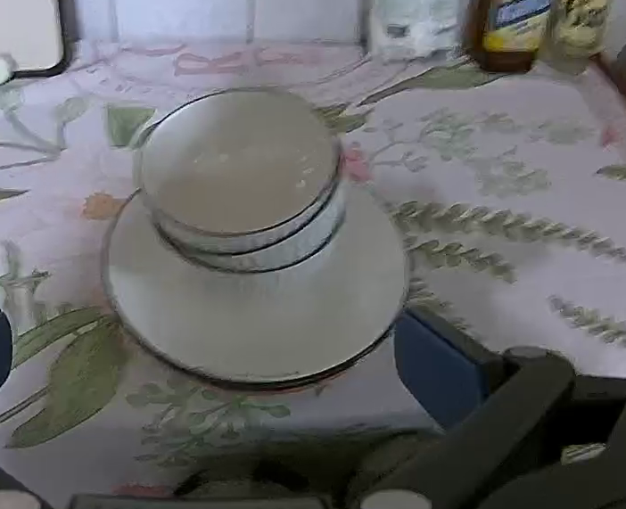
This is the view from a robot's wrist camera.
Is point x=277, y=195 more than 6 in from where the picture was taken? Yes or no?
yes
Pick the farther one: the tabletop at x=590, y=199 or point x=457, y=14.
It would be point x=457, y=14.
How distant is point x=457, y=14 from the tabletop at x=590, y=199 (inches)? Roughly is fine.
They're about 10 in apart.
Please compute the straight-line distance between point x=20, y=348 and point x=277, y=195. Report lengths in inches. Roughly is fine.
Roughly 8 in.
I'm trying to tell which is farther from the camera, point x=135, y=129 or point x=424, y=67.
Point x=424, y=67 sits farther back.
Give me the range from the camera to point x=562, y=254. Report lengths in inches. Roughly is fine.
Roughly 21 in.
